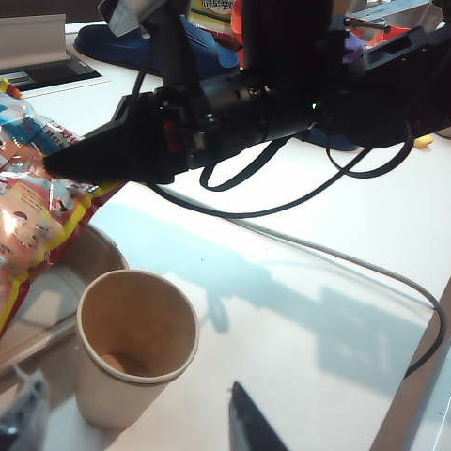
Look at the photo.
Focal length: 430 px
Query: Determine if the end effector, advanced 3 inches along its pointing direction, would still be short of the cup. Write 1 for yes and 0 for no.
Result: 1
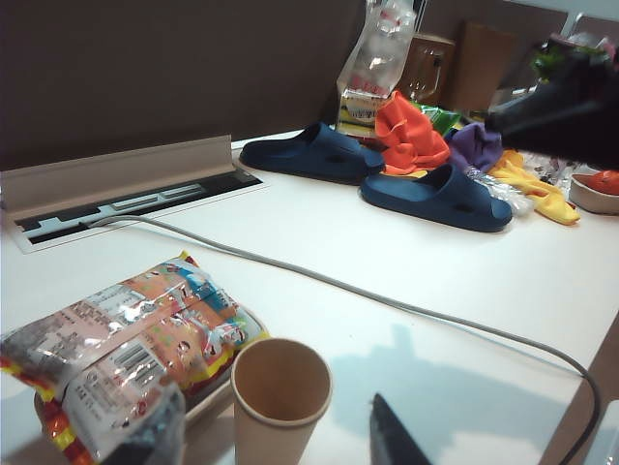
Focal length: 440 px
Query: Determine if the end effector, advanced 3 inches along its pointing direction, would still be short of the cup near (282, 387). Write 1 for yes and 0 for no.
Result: 1
